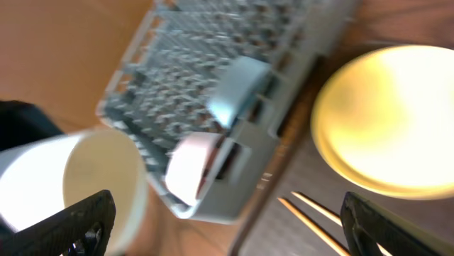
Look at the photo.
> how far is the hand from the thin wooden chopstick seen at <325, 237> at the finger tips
about 10.0 in
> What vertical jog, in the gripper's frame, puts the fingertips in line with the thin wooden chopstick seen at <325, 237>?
down 6.9 in
